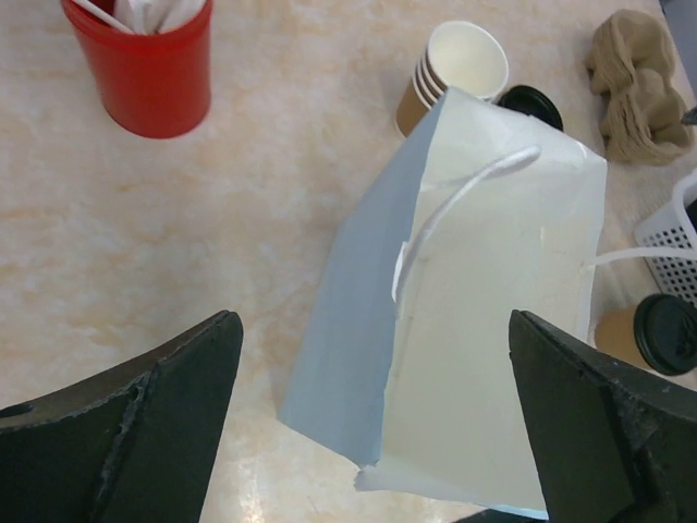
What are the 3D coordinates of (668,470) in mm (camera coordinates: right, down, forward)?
(47, 31, 66)

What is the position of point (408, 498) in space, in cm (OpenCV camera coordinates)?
(6.1, 23.9, 46.9)

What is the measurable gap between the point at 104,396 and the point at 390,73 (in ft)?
1.879

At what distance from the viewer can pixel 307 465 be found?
17.75 inches

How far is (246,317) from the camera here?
46.9 centimetres

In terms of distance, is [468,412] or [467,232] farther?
[467,232]

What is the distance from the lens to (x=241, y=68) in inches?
20.93

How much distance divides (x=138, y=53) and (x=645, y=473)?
0.405m

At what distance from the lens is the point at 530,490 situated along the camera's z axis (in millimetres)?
223

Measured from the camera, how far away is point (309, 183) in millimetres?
521

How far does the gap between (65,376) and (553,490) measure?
427 millimetres

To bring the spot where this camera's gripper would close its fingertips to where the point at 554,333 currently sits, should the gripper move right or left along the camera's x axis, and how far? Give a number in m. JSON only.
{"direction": "right", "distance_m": 0.045}

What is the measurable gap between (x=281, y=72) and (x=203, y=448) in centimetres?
50.3

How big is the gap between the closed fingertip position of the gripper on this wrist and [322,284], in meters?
0.327

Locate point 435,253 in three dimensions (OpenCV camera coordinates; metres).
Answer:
(0.048, -0.004, 0.256)

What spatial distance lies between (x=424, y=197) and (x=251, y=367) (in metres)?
0.283

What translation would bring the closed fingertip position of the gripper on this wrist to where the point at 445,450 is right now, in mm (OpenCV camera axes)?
(39, 71, 74)

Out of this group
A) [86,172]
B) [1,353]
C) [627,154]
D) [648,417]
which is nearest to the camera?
[648,417]

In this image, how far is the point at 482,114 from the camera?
10.66 inches

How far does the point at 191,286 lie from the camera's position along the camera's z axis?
1.516 ft

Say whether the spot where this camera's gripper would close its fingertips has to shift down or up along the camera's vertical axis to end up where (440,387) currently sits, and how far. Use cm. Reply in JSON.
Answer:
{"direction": "down", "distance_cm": 4.3}

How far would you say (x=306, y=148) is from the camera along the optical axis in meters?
0.530

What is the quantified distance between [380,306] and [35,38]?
471 millimetres

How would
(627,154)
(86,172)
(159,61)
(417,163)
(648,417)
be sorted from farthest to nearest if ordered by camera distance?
(627,154) → (86,172) → (159,61) → (417,163) → (648,417)

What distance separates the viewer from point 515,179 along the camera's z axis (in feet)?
0.923

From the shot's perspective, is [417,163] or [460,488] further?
[417,163]

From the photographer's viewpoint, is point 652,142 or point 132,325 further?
point 652,142
